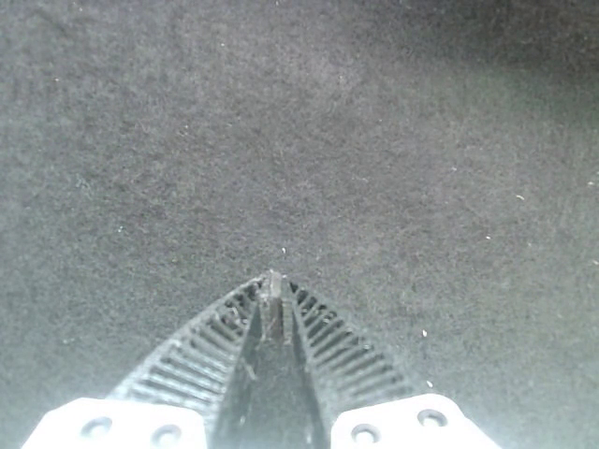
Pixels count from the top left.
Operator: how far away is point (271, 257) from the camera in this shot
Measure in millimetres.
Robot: 158
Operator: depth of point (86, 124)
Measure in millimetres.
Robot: 174
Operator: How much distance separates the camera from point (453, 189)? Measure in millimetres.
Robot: 156
